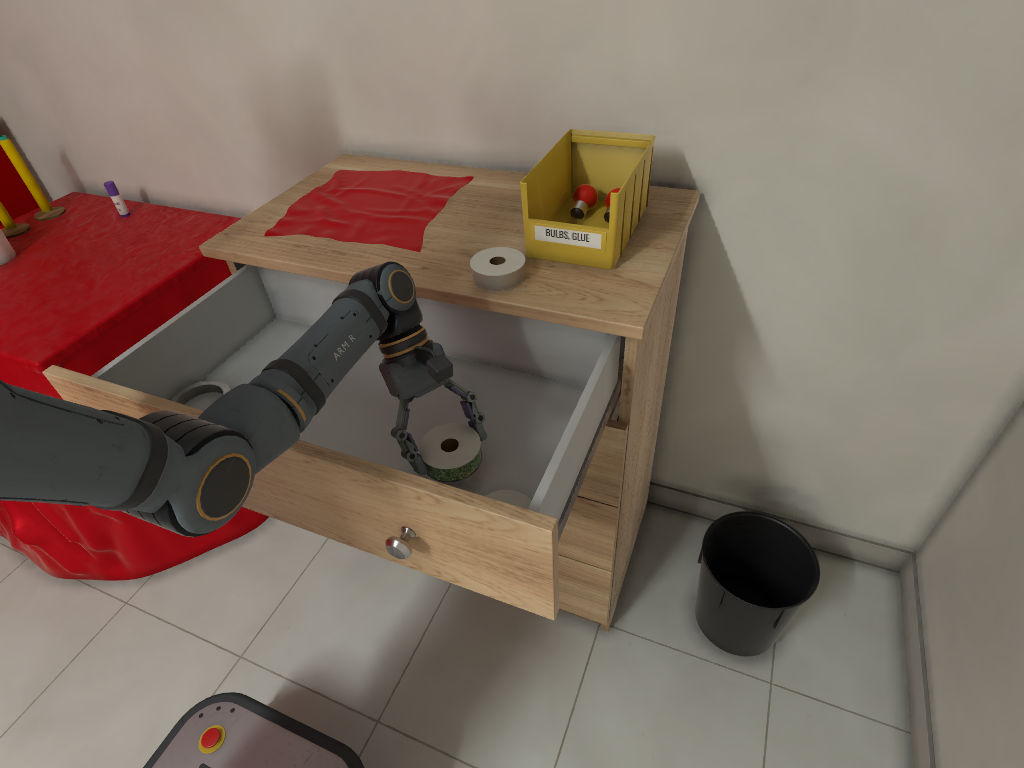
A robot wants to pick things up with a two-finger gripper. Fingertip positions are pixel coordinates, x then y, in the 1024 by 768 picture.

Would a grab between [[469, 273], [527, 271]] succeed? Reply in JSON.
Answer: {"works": true}

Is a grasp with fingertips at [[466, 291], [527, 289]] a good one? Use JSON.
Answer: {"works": false, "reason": "slips"}

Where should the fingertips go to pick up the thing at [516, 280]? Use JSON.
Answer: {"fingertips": [[469, 276], [527, 271]]}

